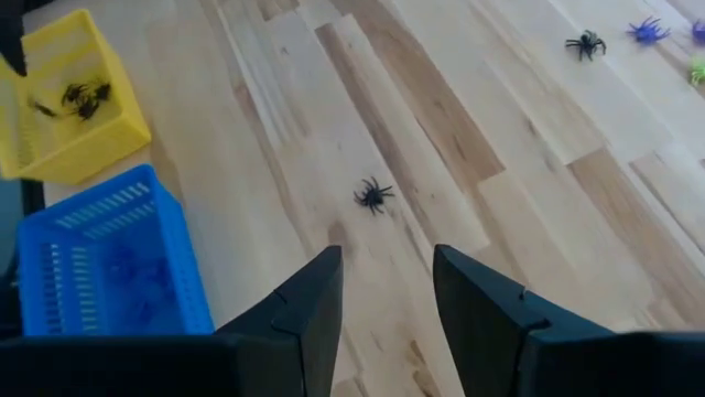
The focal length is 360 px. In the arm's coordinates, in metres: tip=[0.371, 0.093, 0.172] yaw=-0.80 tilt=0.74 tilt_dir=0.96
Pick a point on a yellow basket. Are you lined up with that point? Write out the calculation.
Yellow basket: pixel (82, 143)
Going straight down, the gripper lands at: (412, 305)
Error right in the picture ≈ -0.269 m
Error up in the picture ≈ 0.128 m
Picture right, in the arm's axes = (cos(yaw), sin(yaw)) = (cos(-0.80), sin(-0.80)) = (0.697, -0.717)
Picture up, in the arm's axes = (-sin(yaw), cos(yaw)) = (0.717, 0.697)
Move = error right * picture right + error up * picture up = -0.269 * (0.697, -0.717) + 0.128 * (0.717, 0.697) = (-0.096, 0.282) m
New position = tip + move = (0.371, 0.093) + (-0.096, 0.282) = (0.275, 0.375) m
Distance to move = sqrt((-0.096)^2 + 0.282^2) = 0.298 m
Lined up (within 0.02 m)? 0.298 >= 0.02, so no
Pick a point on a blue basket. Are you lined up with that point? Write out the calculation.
Blue basket: pixel (111, 279)
Going straight down, the gripper lands at: (412, 305)
Error right in the picture ≈ -0.260 m
Error up in the picture ≈ 0.022 m
Picture right, in the arm's axes = (cos(yaw), sin(yaw)) = (cos(-0.80), sin(-0.80)) = (0.697, -0.717)
Picture up, in the arm's axes = (-sin(yaw), cos(yaw)) = (0.717, 0.697)
Move = error right * picture right + error up * picture up = -0.260 * (0.697, -0.717) + 0.022 * (0.717, 0.697) = (-0.165, 0.202) m
New position = tip + move = (0.371, 0.093) + (-0.165, 0.202) = (0.206, 0.295) m
Distance to move = sqrt((-0.165)^2 + 0.202^2) = 0.261 m
Lined up (within 0.02 m)? 0.261 >= 0.02, so no
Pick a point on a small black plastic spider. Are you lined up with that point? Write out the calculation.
Small black plastic spider: pixel (590, 42)
Going straight down, the gripper lands at: (412, 305)
Error right in the picture ≈ 0.177 m
Error up in the picture ≈ 0.234 m
Picture right, in the arm's axes = (cos(yaw), sin(yaw)) = (cos(-0.80), sin(-0.80)) = (0.697, -0.717)
Picture up, in the arm's axes = (-sin(yaw), cos(yaw)) = (0.717, 0.697)
Move = error right * picture right + error up * picture up = 0.177 * (0.697, -0.717) + 0.234 * (0.717, 0.697) = (0.291, 0.036) m
New position = tip + move = (0.371, 0.093) + (0.291, 0.036) = (0.662, 0.129) m
Distance to move = sqrt(0.291^2 + 0.036^2) = 0.293 m
Lined up (within 0.02 m)? 0.293 >= 0.02, so no
